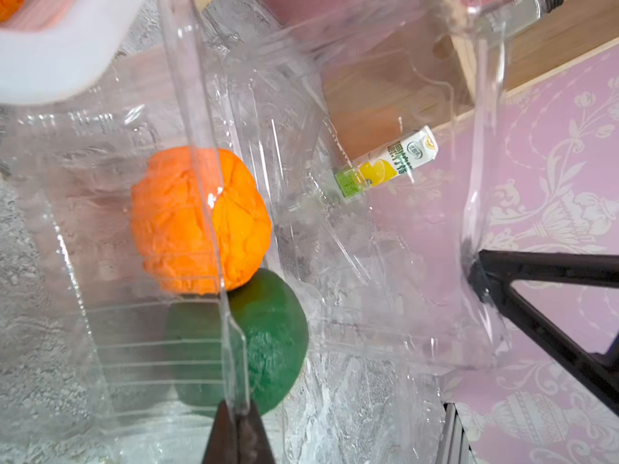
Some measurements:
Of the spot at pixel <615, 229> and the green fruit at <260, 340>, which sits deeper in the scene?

the spot at pixel <615, 229>

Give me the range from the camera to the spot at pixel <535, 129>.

25.9 inches

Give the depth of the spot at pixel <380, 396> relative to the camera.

16.8 inches

